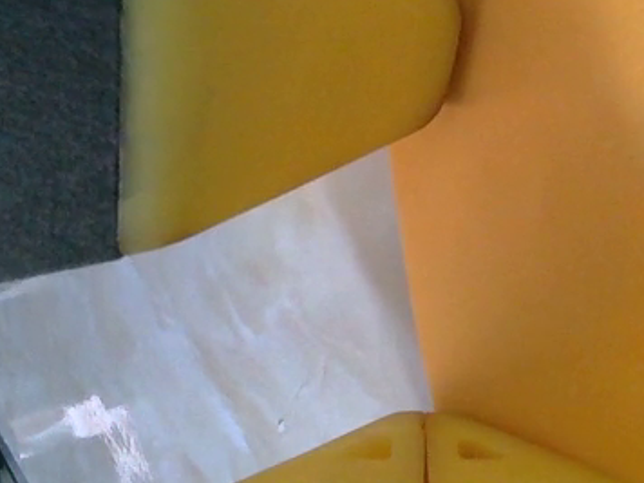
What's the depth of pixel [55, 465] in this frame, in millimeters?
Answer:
244 millimeters.
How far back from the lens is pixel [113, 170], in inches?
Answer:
2.5 inches.
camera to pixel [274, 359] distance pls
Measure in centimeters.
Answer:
12.8 centimeters.
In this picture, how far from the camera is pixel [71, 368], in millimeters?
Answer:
215 millimeters.
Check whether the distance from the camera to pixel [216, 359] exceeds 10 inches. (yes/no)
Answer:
No.
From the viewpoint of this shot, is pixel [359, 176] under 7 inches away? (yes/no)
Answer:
Yes.
